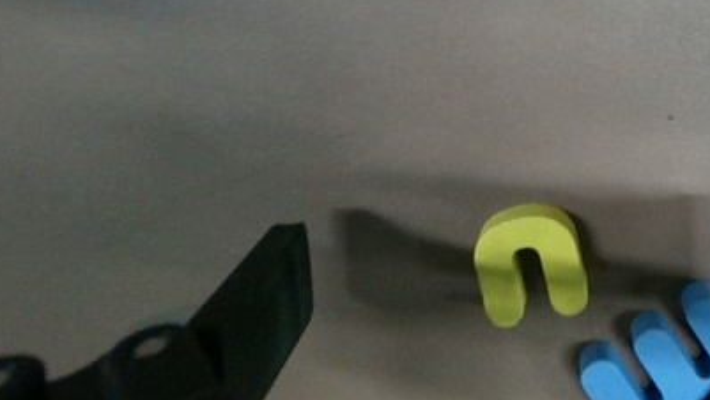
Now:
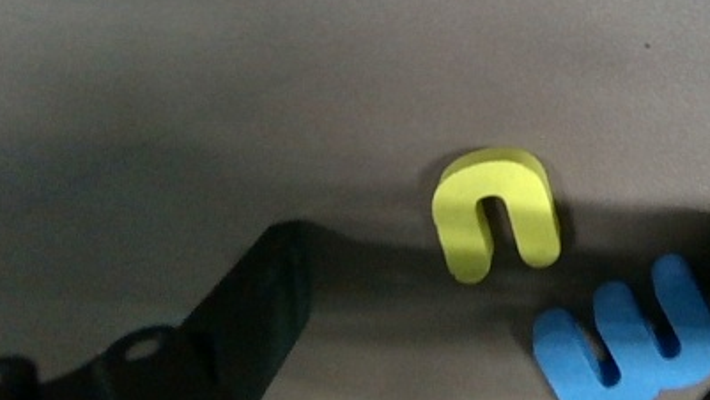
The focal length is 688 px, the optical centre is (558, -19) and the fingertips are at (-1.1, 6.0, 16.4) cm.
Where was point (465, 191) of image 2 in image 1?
[503, 243]
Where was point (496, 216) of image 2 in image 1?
[530, 264]
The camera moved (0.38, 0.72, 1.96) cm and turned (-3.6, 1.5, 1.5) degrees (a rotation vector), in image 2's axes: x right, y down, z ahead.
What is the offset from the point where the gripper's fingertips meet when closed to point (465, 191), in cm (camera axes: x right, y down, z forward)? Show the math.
Match in image 1: (503, 243)
Lens distortion: small
Without the rotation = (503, 243) rotated by (3.6, -1.5, -1.5) degrees = (492, 197)
Parallax in x = 492 − 465 = 27 px
Pixels from centre = 492 − 558 = -66 px
Depth = (focal length × move right − pixels from centre × move ahead) ÷ parallax = (688 × 0.38 − (-66) × 1.96) ÷ 27 = (261.44 − (-129.36)) ÷ 27 = 390.8 ÷ 27 = 14.5 cm
Right of the camera = (x − centre x) × depth ÷ focal length = (465 − 558) × 14.5 ÷ 688 = -2.0 cm
Down from the camera = (y − centre y) × depth ÷ focal length = (191 − (-19)) × 14.5 ÷ 688 = 4.4 cm
From the fingertips = (right, down, depth) − fingertips = (-2.0, 4.4, 14.5) − (-1.1, 6.0, 16.4) = (-0.9, -1.6, -1.9) cm
Would closing now pinch that exact spot? maybe
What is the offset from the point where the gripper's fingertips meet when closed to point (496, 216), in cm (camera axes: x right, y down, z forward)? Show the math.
Match in image 1: (530, 264)
Lens distortion: small
Without the rotation = (530, 264) rotated by (3.6, -1.5, -1.5) degrees = (519, 216)
Parallax in x = 519 − 496 = 23 px
Pixels from centre = 519 − 558 = -39 px
Depth = (focal length × move right − pixels from centre × move ahead) ÷ parallax = (688 × 0.38 − (-39) × 1.96) ÷ 23 = (261.44 − (-76.44)) ÷ 23 = 337.88 ÷ 23 = 14.7 cm
Right of the camera = (x − centre x) × depth ÷ focal length = (496 − 558) × 14.7 ÷ 688 = -1.3 cm
Down from the camera = (y − centre y) × depth ÷ focal length = (216 − (-19)) × 14.7 ÷ 688 = 5.0 cm
From the fingertips = (right, down, depth) − fingertips = (-1.3, 5.0, 14.7) − (-1.1, 6.0, 16.4) = (-0.2, -1.0, -1.7) cm
Would closing now pinch that exact spot? maybe
